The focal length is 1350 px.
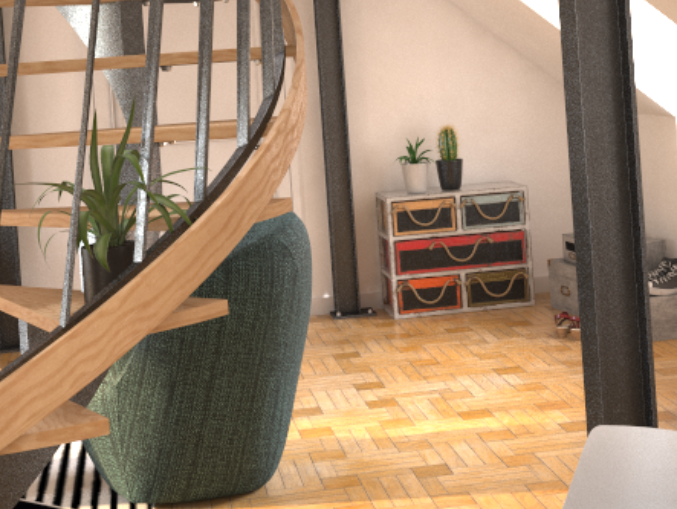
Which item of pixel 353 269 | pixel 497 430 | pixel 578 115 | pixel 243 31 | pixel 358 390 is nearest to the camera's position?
pixel 578 115

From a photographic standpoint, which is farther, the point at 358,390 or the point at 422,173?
the point at 422,173

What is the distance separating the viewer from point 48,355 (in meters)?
3.37

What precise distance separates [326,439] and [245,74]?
211 centimetres

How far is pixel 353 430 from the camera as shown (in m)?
5.64

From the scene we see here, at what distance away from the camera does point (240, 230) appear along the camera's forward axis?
3.72 meters

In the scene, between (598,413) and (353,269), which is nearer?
(598,413)

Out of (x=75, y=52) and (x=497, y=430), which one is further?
(x=75, y=52)

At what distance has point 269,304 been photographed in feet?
15.5

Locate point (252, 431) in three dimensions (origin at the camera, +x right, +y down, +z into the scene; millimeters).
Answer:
(-294, 603, 4808)

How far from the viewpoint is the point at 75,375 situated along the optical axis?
3.40 metres

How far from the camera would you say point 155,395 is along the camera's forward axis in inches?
185

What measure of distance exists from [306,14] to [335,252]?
4.62 feet

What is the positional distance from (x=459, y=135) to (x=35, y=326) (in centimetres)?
465

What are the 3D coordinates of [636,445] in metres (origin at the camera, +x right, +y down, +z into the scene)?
(0.50, 0.32, 2.33)

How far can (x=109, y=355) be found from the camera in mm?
3443

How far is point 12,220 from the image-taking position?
165 inches

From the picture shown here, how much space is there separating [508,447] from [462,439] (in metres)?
0.22

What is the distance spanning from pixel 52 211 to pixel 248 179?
0.73 meters

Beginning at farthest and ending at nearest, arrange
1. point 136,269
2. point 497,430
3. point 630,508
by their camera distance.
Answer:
point 497,430 > point 136,269 > point 630,508

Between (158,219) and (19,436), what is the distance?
2.37 feet

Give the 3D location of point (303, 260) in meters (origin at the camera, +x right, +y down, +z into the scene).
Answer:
(-0.12, 0.02, 4.85)

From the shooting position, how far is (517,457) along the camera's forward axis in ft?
16.8
